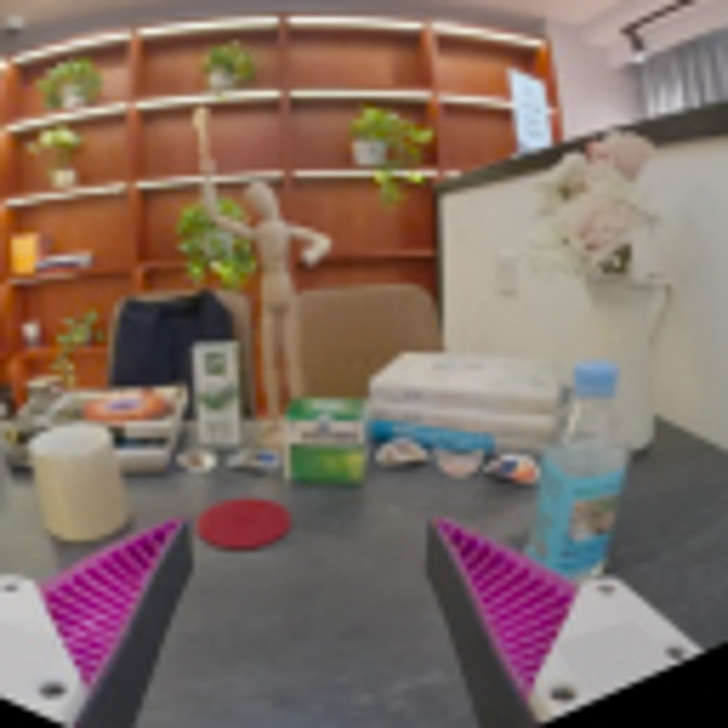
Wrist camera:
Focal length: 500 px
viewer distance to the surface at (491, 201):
1.153 m
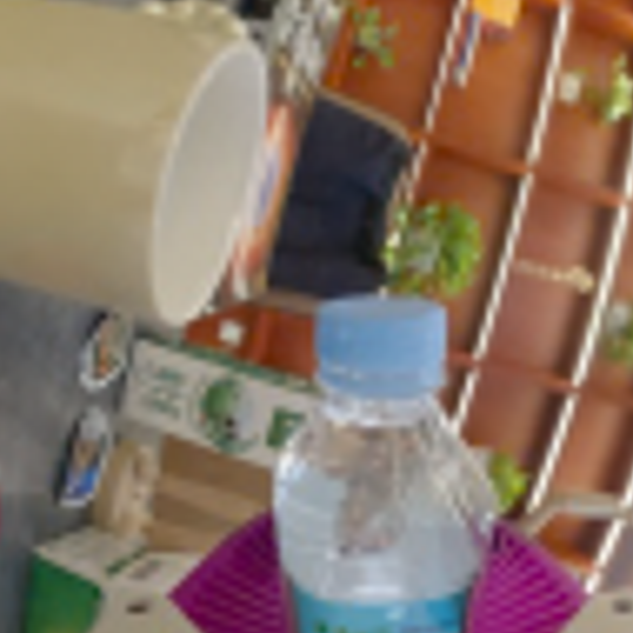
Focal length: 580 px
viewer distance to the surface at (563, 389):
2.263 m
